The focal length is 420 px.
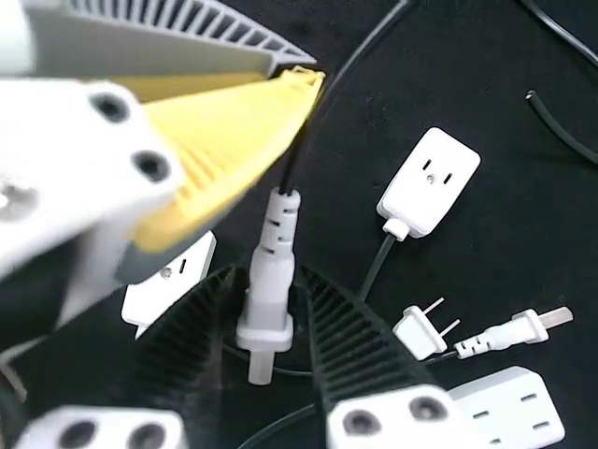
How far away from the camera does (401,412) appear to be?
0.076 meters

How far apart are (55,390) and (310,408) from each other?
0.116m

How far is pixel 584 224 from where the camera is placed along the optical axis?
8.77 inches

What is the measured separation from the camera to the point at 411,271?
0.212 m

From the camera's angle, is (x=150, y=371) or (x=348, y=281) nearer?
(x=150, y=371)

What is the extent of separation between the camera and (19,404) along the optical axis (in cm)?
18.9

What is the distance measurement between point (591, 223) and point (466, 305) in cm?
8.3

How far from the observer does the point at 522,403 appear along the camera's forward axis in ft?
0.591

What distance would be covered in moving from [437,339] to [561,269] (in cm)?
8.1

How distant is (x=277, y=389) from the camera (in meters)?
0.196

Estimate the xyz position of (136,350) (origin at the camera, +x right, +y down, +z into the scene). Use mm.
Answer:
(-33, 28, 90)

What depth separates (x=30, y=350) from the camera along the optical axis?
0.196m

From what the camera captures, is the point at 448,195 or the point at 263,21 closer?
the point at 448,195

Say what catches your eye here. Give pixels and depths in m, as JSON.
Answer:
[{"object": "corded socket", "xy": [428, 183], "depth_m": 0.204}]

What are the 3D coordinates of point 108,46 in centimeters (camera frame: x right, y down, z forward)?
(-3.7, -3.4, 8.5)

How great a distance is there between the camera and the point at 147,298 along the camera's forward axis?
0.185 m
